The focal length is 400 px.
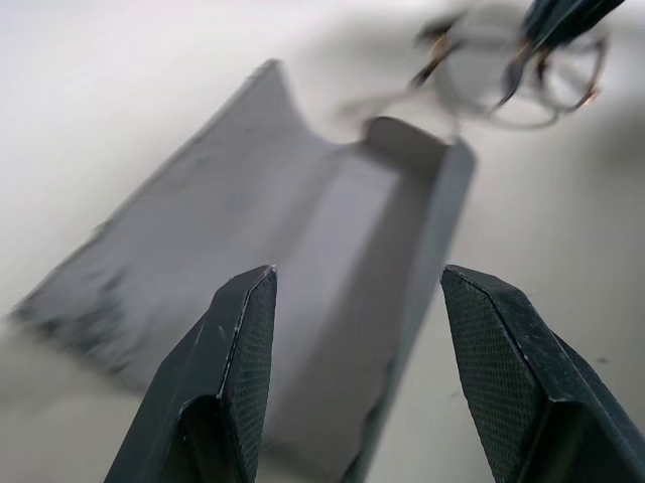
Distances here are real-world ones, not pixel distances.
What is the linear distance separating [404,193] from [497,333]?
0.13m

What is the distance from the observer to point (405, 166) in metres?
0.20

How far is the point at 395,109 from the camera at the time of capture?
9.11 inches

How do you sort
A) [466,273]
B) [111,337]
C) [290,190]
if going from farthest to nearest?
[290,190], [111,337], [466,273]

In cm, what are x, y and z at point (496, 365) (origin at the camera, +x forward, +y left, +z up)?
(7.2, -3.1, -2.2)

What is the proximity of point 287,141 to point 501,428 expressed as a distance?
0.17 m

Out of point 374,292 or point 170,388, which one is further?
point 374,292

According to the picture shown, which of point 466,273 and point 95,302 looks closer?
point 466,273

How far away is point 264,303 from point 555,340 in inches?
2.32

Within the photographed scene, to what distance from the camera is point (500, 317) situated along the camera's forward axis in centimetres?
7.2

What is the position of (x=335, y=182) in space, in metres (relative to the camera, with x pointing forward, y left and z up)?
(0.197, -0.006, 0.030)

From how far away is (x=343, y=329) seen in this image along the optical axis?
15.3 centimetres

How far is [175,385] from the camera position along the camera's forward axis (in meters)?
0.06

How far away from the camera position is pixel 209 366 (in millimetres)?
63

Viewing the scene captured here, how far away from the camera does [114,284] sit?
15.4 cm

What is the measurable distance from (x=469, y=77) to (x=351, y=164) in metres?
0.11

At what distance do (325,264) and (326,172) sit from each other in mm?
53

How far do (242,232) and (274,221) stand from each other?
15 millimetres

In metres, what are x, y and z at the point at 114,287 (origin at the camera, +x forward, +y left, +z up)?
(0.154, 0.081, -0.017)

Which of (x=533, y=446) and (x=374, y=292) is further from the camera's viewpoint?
(x=374, y=292)

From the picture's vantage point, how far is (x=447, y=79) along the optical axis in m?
0.25

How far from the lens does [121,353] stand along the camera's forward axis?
0.14 m

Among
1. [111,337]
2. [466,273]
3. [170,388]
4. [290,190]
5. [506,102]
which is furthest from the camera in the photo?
[506,102]
